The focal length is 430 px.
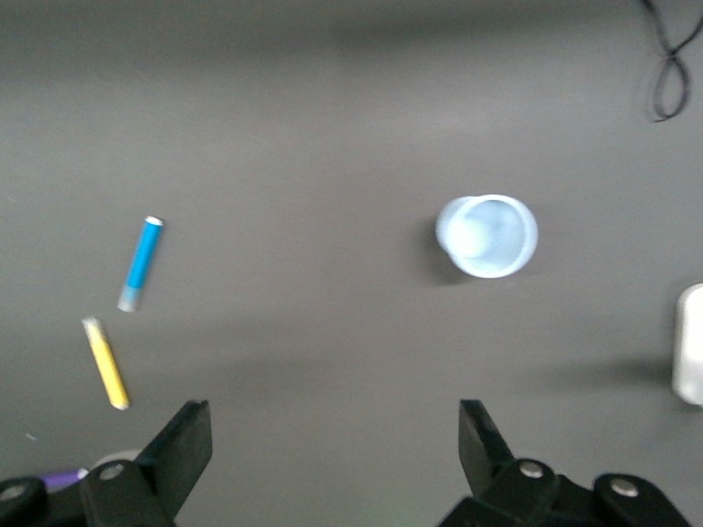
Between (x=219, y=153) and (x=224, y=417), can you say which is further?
(x=224, y=417)

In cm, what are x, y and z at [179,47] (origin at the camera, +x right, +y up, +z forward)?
(-21.3, 26.5, 51.3)

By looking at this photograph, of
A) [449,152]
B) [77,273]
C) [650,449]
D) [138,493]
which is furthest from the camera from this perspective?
[650,449]

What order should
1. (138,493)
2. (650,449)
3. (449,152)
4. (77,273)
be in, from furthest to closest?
(650,449) → (77,273) → (449,152) → (138,493)

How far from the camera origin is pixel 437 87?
518mm

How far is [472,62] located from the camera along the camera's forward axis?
20.19 inches

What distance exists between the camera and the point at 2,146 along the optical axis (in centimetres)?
53.7

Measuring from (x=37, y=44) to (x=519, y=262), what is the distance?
0.63m

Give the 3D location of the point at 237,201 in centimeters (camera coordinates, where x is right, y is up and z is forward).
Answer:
(-15.0, 8.2, 54.7)

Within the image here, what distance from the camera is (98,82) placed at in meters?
0.52

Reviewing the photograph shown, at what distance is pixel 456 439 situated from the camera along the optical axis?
60.7cm

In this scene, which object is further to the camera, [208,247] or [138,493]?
[208,247]

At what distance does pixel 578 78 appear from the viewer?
515 millimetres

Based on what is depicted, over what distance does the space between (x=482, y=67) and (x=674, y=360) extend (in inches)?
18.70

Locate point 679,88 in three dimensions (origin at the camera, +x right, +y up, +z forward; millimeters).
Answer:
(398, 217, 516)

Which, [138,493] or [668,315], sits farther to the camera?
[668,315]

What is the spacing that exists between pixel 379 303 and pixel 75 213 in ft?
1.37

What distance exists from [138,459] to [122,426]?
1.948 ft

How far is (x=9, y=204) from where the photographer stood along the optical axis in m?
0.55

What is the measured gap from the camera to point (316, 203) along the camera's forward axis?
0.55 meters

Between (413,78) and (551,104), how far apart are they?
17.4 centimetres

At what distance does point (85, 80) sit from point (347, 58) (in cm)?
32.6

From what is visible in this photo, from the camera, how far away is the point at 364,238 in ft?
1.82
